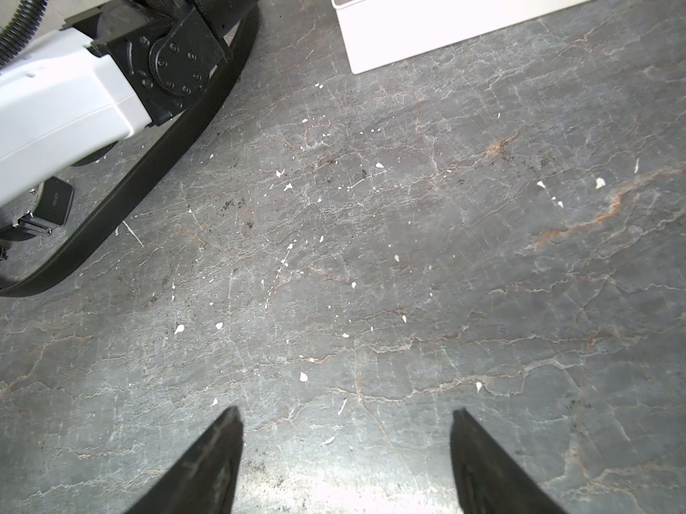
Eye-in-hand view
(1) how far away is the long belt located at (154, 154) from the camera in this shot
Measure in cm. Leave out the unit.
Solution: 37.9
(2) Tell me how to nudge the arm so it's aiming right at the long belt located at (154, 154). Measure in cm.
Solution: left by 26.2; up by 3.2
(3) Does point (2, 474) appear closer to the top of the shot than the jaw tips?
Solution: no
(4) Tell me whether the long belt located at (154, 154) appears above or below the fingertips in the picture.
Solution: above
